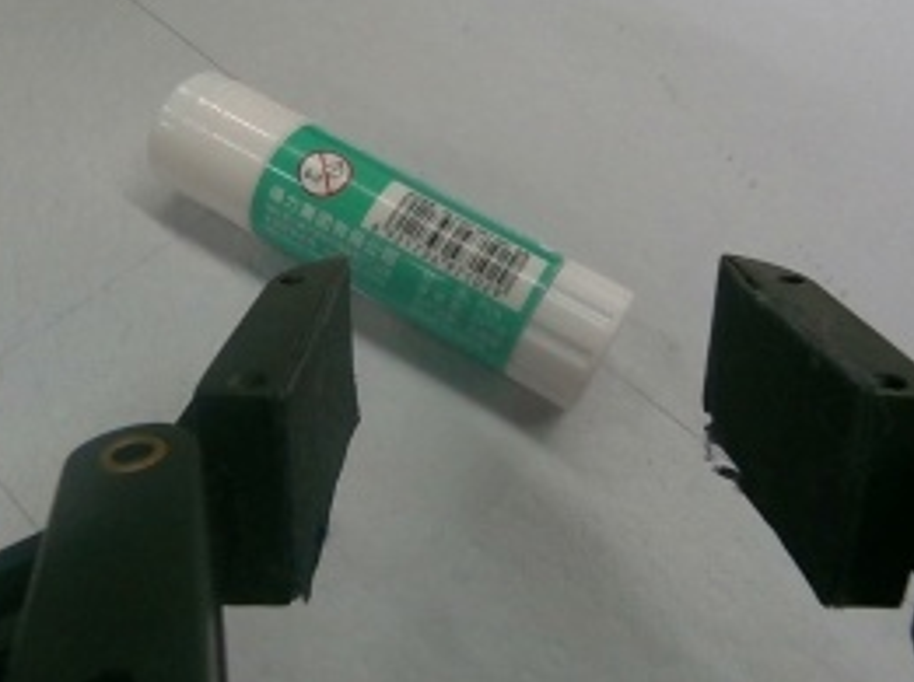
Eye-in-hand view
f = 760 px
the green label max extent (cm) = 5.6
object width the green label (cm) = 2.2
line length the glue stick at pixel 520,306 to the green label at pixel 446,264 (cm) = 1.5
depth to the glue stick (cm) = 13.3
